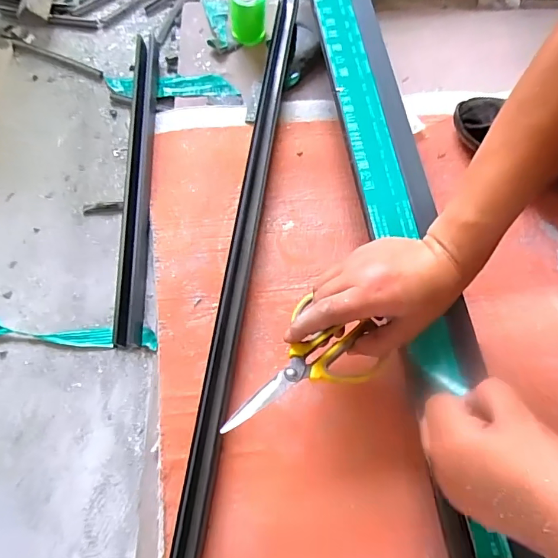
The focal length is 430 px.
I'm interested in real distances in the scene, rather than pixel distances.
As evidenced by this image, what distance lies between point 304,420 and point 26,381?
276 millimetres

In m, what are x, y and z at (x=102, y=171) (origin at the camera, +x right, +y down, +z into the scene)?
(-0.208, -0.127, 0.512)

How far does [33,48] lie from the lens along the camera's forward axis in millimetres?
567

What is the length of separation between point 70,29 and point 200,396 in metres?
0.520

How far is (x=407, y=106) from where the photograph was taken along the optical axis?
532 millimetres

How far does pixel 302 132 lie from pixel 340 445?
13.81 inches

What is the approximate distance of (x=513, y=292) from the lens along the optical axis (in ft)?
1.497

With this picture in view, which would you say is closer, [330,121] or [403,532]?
[403,532]

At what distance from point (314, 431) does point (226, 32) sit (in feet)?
1.641

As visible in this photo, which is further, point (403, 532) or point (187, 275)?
point (187, 275)

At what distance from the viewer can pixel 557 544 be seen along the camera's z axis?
234 mm

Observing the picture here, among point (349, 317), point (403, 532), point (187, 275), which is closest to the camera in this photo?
point (349, 317)

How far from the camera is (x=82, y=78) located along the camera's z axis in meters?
0.558

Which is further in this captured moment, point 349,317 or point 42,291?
point 42,291

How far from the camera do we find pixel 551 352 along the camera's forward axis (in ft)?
1.421

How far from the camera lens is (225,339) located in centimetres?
43.3

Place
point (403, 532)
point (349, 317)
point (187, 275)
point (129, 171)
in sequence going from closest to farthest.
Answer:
1. point (349, 317)
2. point (403, 532)
3. point (187, 275)
4. point (129, 171)

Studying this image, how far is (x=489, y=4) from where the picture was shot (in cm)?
60.7

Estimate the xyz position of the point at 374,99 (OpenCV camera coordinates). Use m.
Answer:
(0.102, -0.193, 0.465)

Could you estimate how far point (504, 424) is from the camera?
0.271 metres

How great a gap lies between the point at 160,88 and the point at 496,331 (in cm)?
48.1

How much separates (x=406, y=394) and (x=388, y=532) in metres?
0.117

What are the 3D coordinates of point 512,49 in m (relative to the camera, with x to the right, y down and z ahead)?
(0.317, -0.311, 0.589)
